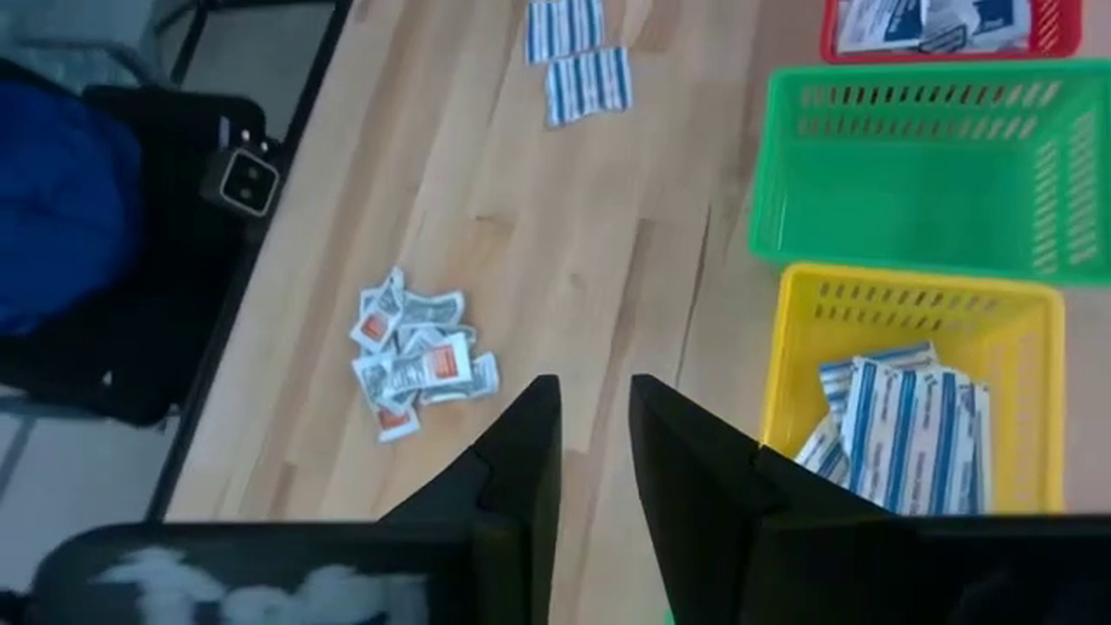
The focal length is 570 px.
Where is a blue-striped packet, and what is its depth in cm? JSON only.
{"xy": [915, 356], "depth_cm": 28.8}
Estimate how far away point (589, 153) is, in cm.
40.2
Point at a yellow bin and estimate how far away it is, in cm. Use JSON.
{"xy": [854, 311], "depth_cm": 29.8}
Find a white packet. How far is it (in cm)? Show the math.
Position in the image: (429, 370)
Endpoints: (390, 371), (467, 356)
Size in pixels = √((467 - 390)² + (371 - 356)²) = 78 px
True size ≈ 5.4 cm
Distance from the camera = focal length × true size / size in pixels = 570 × 5.4 / 78 = 39.5 cm
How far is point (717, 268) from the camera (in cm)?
34.9
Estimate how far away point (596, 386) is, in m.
0.353
